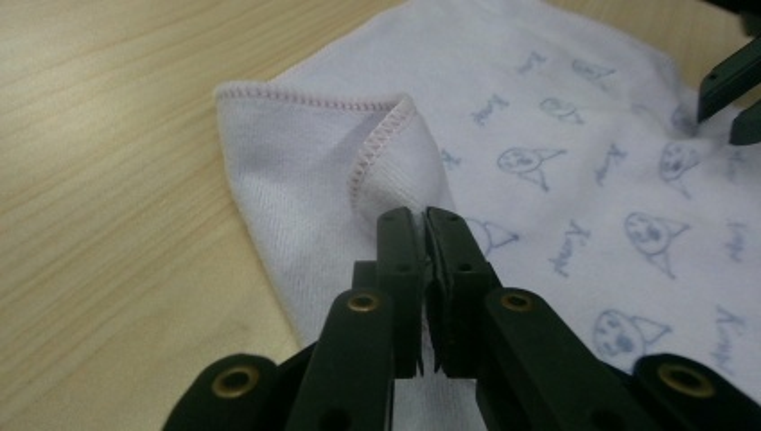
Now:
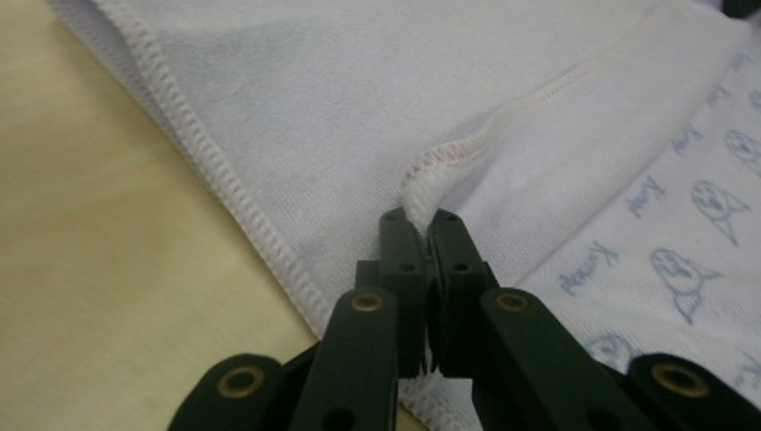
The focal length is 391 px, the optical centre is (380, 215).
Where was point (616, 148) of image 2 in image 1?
hidden
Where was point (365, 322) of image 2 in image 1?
on the gripper
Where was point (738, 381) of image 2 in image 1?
out of view
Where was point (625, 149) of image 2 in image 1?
hidden
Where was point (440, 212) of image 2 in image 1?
moved
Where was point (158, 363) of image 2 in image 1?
out of view
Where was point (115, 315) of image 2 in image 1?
out of view
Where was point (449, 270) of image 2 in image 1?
on the gripper
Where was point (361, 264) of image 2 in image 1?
on the gripper
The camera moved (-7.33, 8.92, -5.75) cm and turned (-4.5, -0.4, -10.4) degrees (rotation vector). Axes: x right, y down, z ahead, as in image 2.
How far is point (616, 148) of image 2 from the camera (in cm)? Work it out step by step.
In image 1: hidden, so can't triangulate
Depth ~ 18.5 cm
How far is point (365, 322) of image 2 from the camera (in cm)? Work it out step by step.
In image 1: it moves with the camera, so can't triangulate
Depth ~ 6.5 cm
